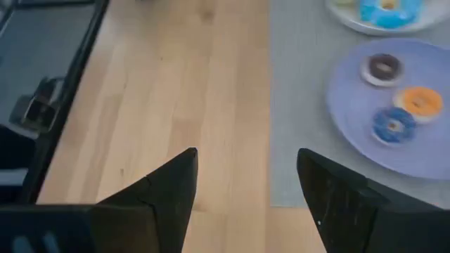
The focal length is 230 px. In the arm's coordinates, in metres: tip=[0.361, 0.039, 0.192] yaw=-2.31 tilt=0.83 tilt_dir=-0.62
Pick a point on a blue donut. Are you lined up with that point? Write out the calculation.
Blue donut: pixel (394, 126)
Spot straight below the gripper: (253, 211)
Offset right in the image ≈ 0.179 m
Offset up in the image ≈ 0.093 m
Image right, in the arm's axes = (cos(yaw), sin(yaw)) = (cos(-2.31), sin(-2.31)) = (-0.674, -0.739)
Image up, in the arm's axes = (-sin(yaw), cos(yaw)) = (0.739, -0.674)
Move = offset right × image right + offset up × image up = 0.179 × (-0.674, -0.739) + 0.093 × (0.739, -0.674) = (-0.052, -0.195) m
Target = tip + move = (0.361, 0.039) + (-0.052, -0.195) = (0.309, -0.156) m
Distance to move = √((-0.052)² + (-0.195)²) = 0.202 m
Lined up (within 0.02 m)? 0.202 ≥ 0.02, so no
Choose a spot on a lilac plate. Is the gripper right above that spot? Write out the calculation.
Lilac plate: pixel (418, 159)
Spot straight below the gripper: (253, 211)
Offset right in the image ≈ 0.206 m
Offset up in the image ≈ 0.056 m
Image right, in the arm's axes = (cos(yaw), sin(yaw)) = (cos(-2.31), sin(-2.31)) = (-0.674, -0.739)
Image up, in the arm's axes = (-sin(yaw), cos(yaw)) = (0.739, -0.674)
Move = offset right × image right + offset up × image up = 0.206 × (-0.674, -0.739) + 0.056 × (0.739, -0.674) = (-0.097, -0.190) m
Target = tip + move = (0.361, 0.039) + (-0.097, -0.190) = (0.264, -0.151) m
Distance to move = √((-0.097)² + (-0.190)²) = 0.213 m
Lined up (within 0.02 m)? 0.213 ≥ 0.02, so no
